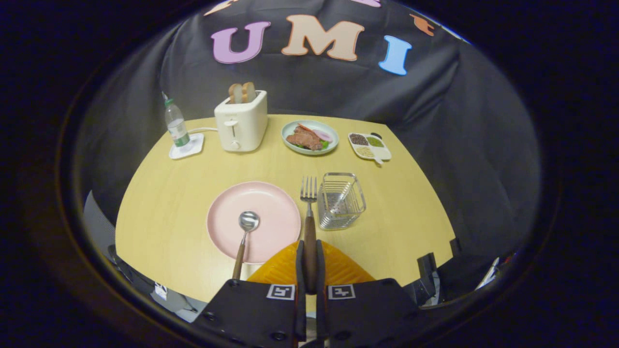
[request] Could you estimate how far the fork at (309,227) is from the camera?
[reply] 15.6 cm.
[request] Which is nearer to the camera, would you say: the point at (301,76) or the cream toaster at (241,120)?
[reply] The cream toaster at (241,120).
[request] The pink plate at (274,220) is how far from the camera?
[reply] 33.1 cm.
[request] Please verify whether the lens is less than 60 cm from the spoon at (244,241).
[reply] Yes.
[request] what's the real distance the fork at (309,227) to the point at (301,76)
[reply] 76.2 cm.
